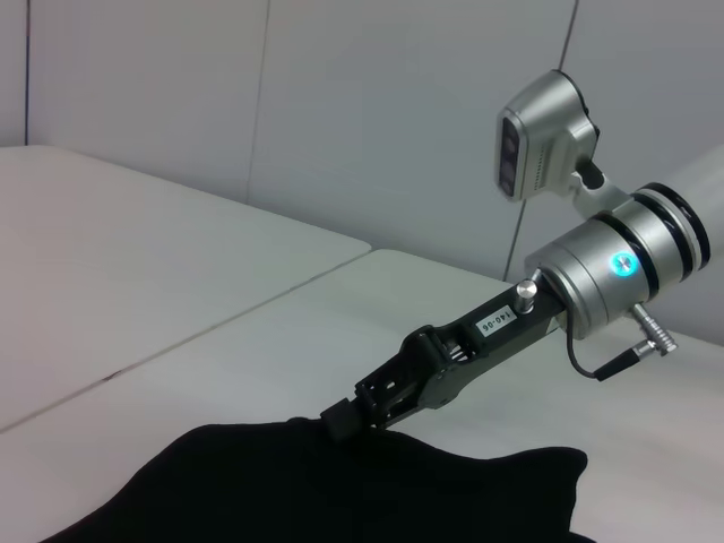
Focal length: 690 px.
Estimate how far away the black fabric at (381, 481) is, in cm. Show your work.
True size ≈ 24.4 cm
Edges: (130, 481), (576, 481)
Apparent size = 576 - 130 = 446 px
Distance = focal length * true size / apparent size = 690 * 24.4 / 446 = 37.7 cm
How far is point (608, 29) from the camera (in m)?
0.763
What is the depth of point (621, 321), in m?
0.783
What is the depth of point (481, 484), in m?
0.398
